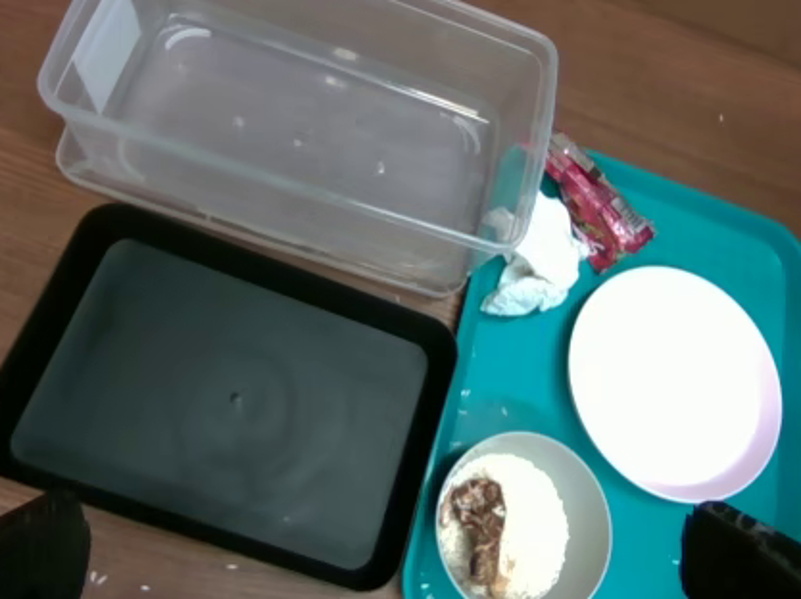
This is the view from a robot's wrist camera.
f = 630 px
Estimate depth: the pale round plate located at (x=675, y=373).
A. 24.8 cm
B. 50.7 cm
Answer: B
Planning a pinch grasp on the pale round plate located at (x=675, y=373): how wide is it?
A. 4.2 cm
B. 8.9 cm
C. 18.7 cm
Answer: C
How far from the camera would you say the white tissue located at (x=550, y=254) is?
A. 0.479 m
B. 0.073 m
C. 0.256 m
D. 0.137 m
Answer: A
